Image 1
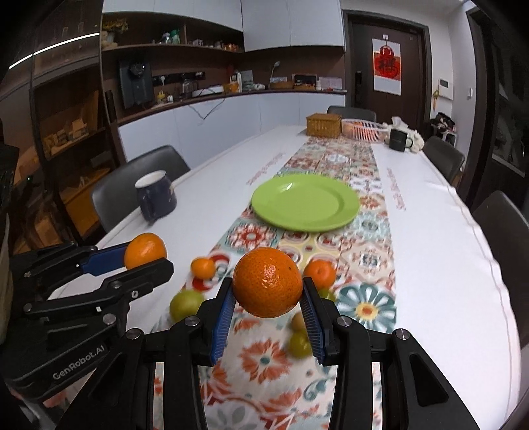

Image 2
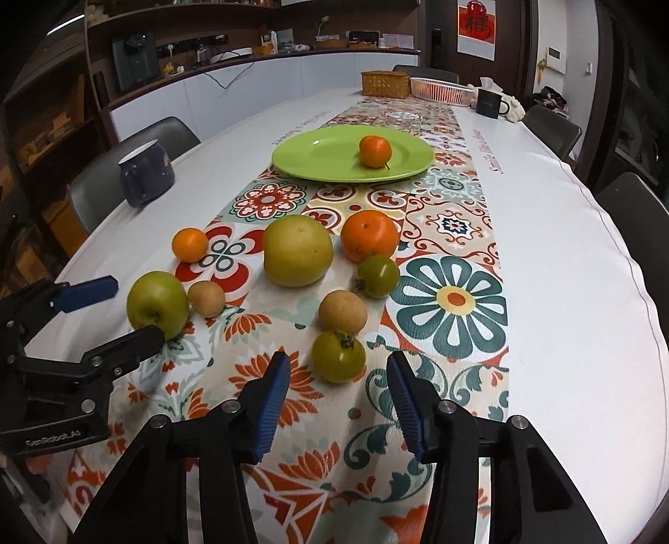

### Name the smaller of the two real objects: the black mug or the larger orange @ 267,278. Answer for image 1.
larger orange

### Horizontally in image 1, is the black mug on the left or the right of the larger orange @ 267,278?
left

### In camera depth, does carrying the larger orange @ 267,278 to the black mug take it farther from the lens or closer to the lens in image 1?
farther

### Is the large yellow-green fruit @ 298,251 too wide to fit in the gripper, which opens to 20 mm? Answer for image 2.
Yes.

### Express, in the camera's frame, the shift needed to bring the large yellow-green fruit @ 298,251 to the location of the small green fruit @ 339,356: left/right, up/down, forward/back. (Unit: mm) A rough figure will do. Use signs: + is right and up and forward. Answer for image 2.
+25, -56, -27

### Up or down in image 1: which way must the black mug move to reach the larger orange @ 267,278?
down

